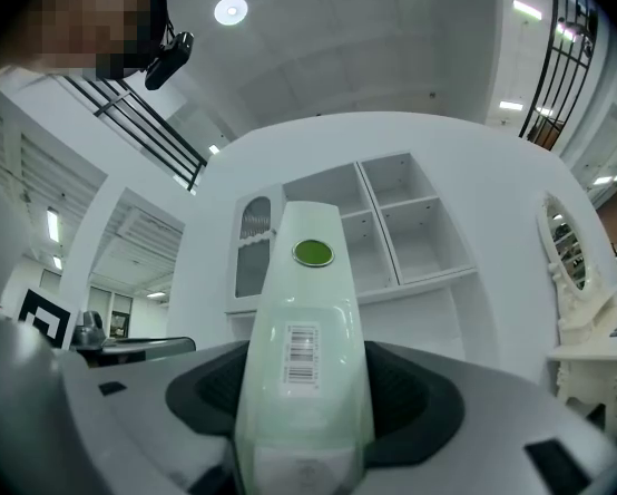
From the lens, the surface at (188, 132) is about 10.5 feet away.
The estimated distance from the surface at (165, 252) to the surface at (291, 174) is 8.4 feet.
Of the surface at (165, 252) and the surface at (207, 328), the shallower in depth is the surface at (207, 328).
From where the picture was taken, the surface at (223, 184) is about 5.5 feet away.
Of the surface at (415, 122) and the surface at (390, 157), the camera is closer to the surface at (390, 157).
From the viewpoint of this photo, the surface at (291, 174) is 4.2 feet away.
